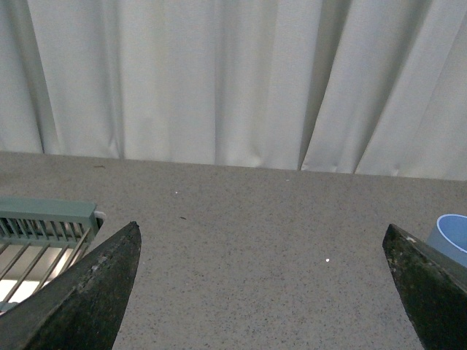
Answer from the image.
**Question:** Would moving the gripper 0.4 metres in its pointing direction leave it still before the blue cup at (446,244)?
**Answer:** Nope.

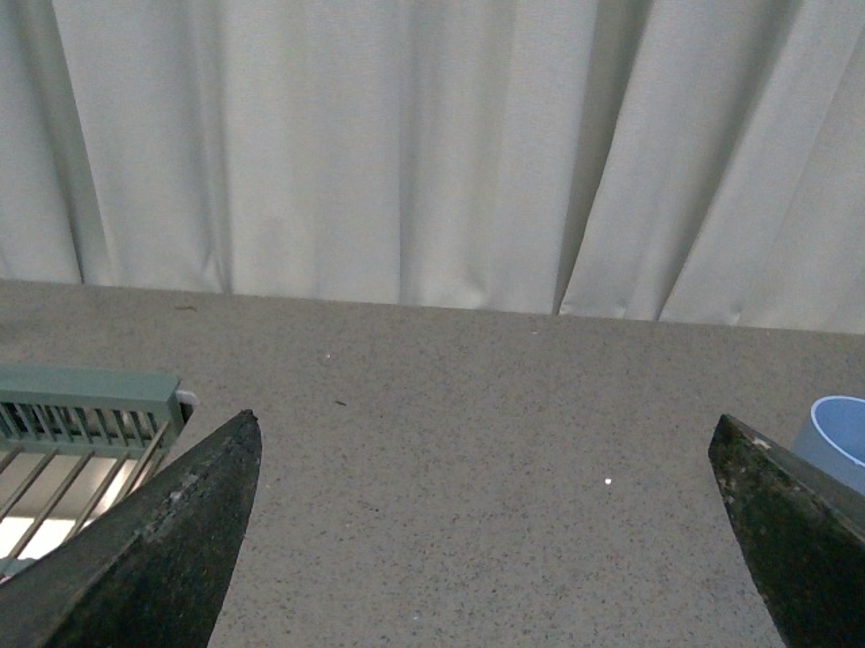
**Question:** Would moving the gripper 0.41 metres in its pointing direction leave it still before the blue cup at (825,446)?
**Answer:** Nope.

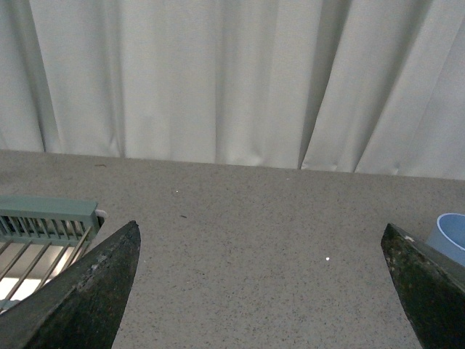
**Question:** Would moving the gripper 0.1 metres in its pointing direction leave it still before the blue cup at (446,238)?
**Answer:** Yep.

